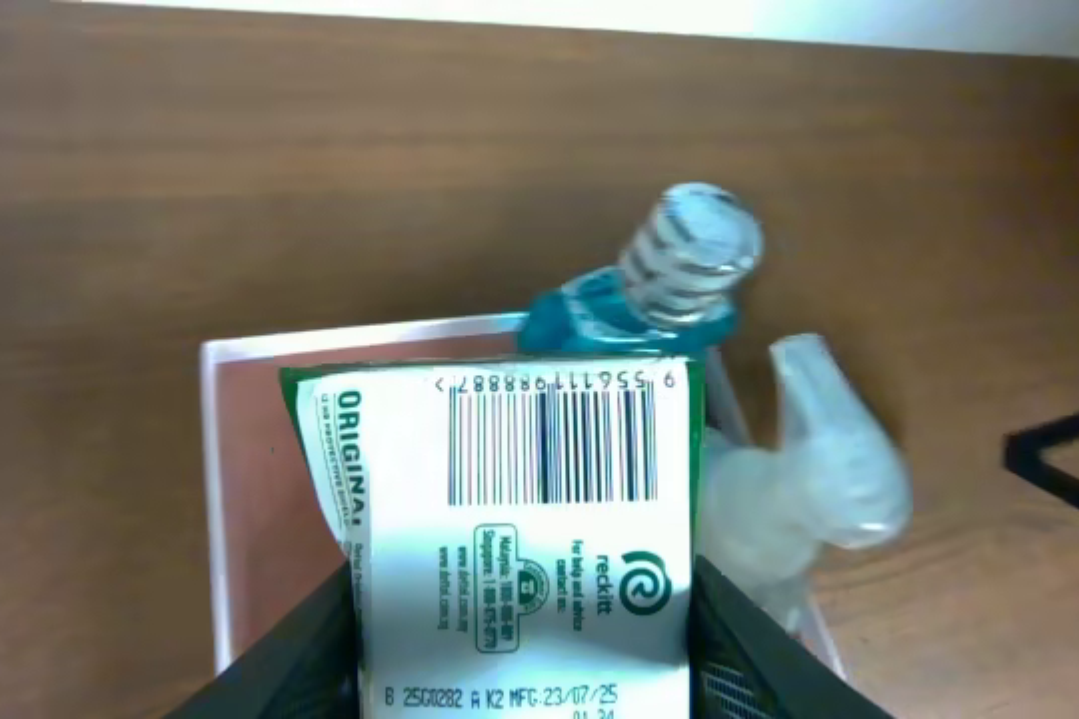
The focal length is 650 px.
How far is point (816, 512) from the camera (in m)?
0.176
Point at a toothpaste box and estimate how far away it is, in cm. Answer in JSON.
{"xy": [504, 470], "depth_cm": 8.0}
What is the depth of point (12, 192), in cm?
32.0
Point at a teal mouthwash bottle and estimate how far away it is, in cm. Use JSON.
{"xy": [646, 306], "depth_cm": 19.5}
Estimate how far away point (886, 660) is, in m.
0.330
